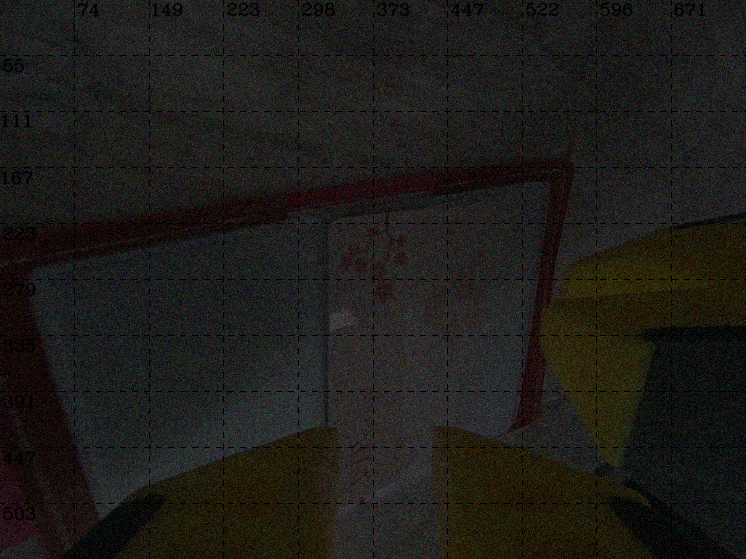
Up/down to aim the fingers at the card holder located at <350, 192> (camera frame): Up
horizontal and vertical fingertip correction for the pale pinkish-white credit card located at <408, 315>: Right by 0.7 cm; up by 0.6 cm
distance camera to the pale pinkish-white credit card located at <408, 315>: 13.2 cm
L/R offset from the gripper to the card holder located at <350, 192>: Left by 0.9 cm
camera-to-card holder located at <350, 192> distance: 11.0 cm
